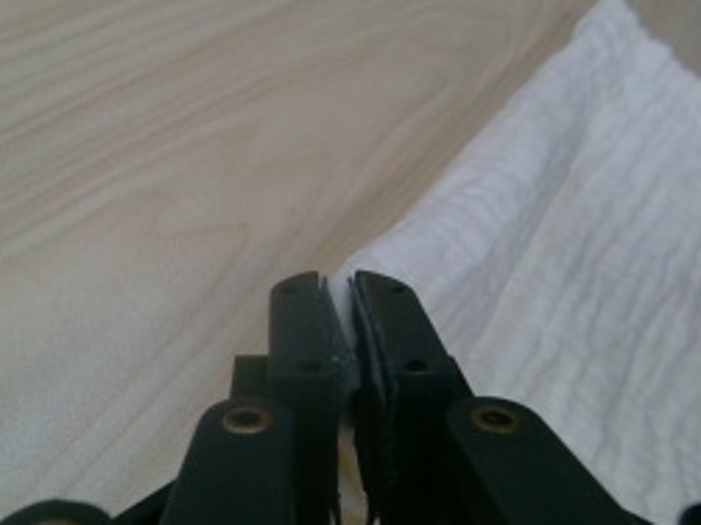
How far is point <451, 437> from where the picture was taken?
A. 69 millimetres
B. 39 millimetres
A.
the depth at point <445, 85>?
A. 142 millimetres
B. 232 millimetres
B.
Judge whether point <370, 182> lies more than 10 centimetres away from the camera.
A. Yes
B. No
A.
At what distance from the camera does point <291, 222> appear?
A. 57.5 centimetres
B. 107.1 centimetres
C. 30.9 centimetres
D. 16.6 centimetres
D.
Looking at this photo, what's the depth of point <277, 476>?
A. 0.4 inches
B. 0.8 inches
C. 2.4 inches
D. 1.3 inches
C.
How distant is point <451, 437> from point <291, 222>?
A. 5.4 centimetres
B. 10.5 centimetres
B.
